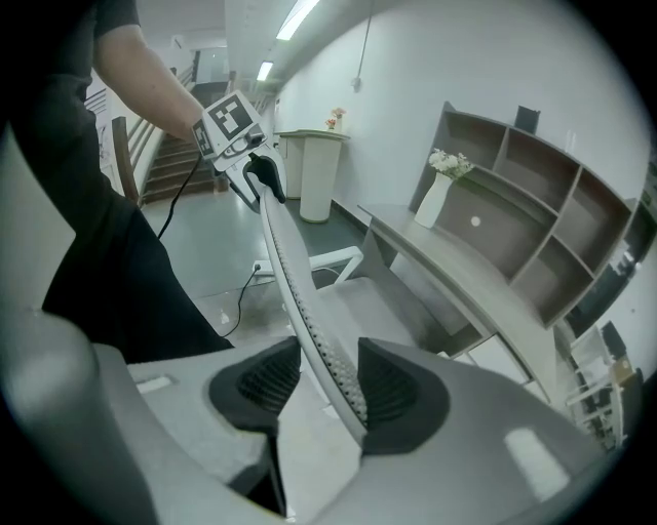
The depth at the spot at pixel x=206, y=183 is 1.78 metres.
The depth at the spot at pixel x=314, y=176 is 1.22 metres.
The depth at the spot at pixel x=232, y=194 is 1.80 metres.
The depth at the spot at pixel x=301, y=167 is 1.66 metres.
The depth at the spot at pixel x=361, y=145 is 1.19 metres.
